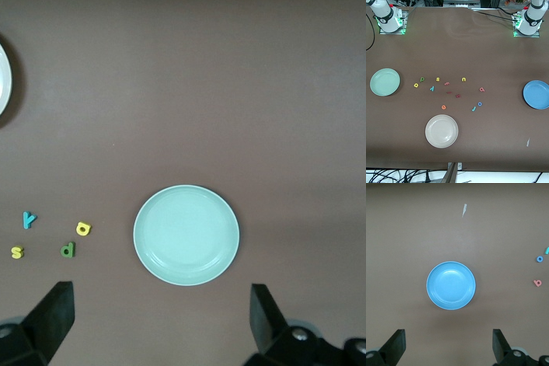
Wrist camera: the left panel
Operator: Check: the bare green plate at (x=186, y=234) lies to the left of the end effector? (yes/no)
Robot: No
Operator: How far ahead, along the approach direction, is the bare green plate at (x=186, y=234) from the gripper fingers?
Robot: Around 413 millimetres
